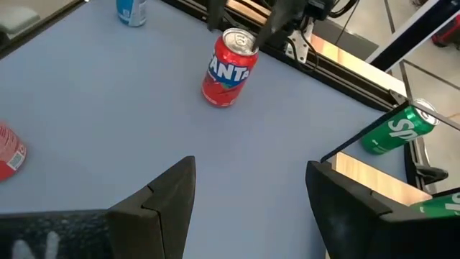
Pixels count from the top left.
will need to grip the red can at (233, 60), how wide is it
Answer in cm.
6.1cm

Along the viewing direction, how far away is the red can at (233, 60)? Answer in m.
0.322m

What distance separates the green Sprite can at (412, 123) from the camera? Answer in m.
0.389m

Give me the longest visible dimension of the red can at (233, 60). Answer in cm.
12.5cm

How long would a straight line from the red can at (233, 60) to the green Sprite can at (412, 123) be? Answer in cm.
32.0cm

